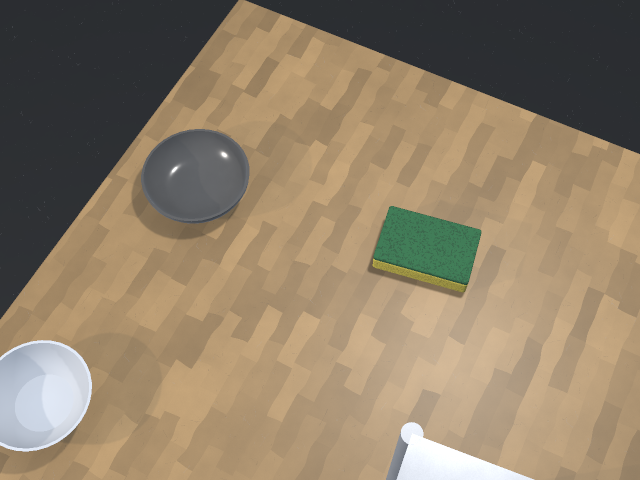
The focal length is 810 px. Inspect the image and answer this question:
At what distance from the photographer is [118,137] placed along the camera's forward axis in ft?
6.887

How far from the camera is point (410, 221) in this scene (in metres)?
0.943

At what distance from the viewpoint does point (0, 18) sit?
7.519 feet

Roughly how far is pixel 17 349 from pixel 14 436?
0.299ft

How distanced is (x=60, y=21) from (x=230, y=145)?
1517 mm

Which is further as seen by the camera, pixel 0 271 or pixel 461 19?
pixel 461 19

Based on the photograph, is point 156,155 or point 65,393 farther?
point 156,155

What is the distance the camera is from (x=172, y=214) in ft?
3.169

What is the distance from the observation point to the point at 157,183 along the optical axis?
988 mm

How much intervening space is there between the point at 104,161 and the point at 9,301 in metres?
0.425

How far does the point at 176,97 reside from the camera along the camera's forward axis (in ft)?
3.492

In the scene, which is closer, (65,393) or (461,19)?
(65,393)

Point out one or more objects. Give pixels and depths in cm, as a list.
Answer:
- bowl (41, 394): 87.7 cm

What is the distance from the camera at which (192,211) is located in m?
0.980

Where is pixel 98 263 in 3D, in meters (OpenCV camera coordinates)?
(-0.262, 0.028, 0.954)

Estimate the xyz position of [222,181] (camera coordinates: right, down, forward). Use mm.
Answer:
(-121, -72, 999)

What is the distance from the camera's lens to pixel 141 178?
0.965 metres

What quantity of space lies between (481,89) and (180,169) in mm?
1336
